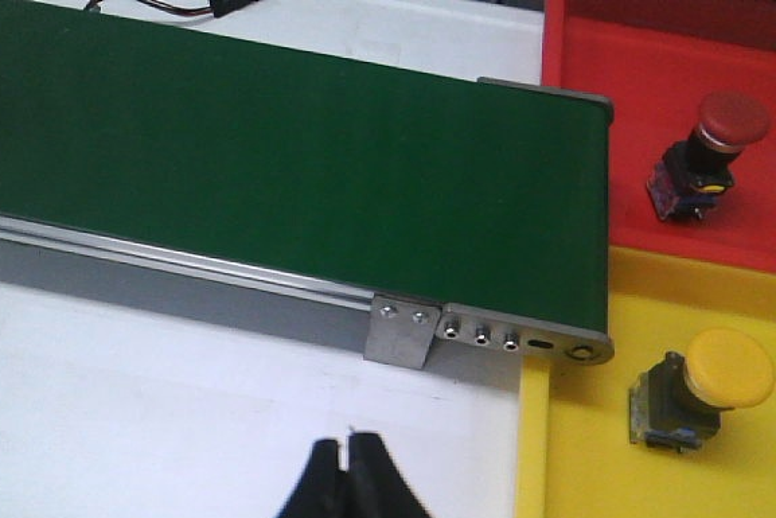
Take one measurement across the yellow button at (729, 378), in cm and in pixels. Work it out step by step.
Actual size ~ 3.7 cm
Endpoints: (729, 328), (729, 407)
Apparent size = 407 - 328 = 79 px
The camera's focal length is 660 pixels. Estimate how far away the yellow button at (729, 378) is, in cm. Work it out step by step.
Distance = focal length * actual size / apparent size = 660 * 3.7 / 79 = 30.9 cm
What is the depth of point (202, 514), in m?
0.327
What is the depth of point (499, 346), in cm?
31.9
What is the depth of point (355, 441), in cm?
11.1
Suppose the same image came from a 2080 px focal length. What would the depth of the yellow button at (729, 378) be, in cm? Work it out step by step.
Distance = focal length * actual size / apparent size = 2080 * 3.7 / 79 = 97.4 cm
